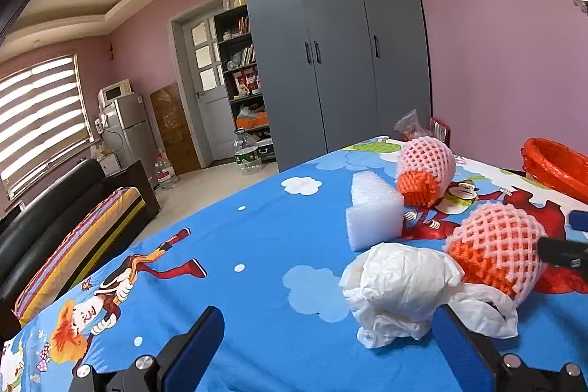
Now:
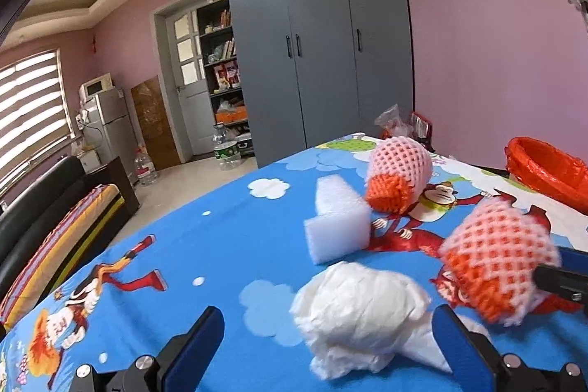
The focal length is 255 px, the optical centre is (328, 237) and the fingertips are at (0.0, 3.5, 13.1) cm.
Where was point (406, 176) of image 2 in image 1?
[433, 172]
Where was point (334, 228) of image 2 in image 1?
[371, 217]
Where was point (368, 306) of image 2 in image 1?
[414, 273]
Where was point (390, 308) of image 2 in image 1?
[431, 275]
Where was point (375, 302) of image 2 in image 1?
[419, 269]
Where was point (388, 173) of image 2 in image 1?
[416, 169]
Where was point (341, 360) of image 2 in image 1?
[387, 327]
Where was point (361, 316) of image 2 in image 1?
[408, 281]
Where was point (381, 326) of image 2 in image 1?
[424, 291]
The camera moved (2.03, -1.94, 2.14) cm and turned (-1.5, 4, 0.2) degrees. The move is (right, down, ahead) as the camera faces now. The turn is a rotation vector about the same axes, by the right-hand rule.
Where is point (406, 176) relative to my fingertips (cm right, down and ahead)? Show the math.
Same point in image 1: (433, 172)
Lens distortion: too large to triangulate
Depth ≈ 27.6 cm
Right of the camera ≈ 8.9 cm
Down from the camera ≈ -7.0 cm
Offset = (right, down, depth) - fingertips = (8.9, -7.0, 27.6) - (0.0, 3.5, 13.1) = (8.9, -10.5, 14.5) cm
Between the fingers? no
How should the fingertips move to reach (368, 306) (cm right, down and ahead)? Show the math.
Same point in image 1: (414, 273)
Lens distortion: small
Corrected for the turn = (414, 273) rotated by (1.5, -4, -0.2) degrees = (394, 265)
Disparity in y = 265 - 306 = -41 px
Pixels from centre = 265 - 237 = 28 px
Depth = (focal length * move down - pixels from centre * move ahead) / disparity = (255 * (-1.94) - 28 * 2.14) / (-41) = (-494.7 - 59.92) / (-41) = -554.62 / (-41) = 13.5 cm
Right of the camera ≈ 2.2 cm
Down from the camera ≈ 3.8 cm
Offset = (right, down, depth) - fingertips = (2.2, 3.8, 13.5) - (0.0, 3.5, 13.1) = (2.2, 0.3, 0.4) cm
Between the fingers? maybe
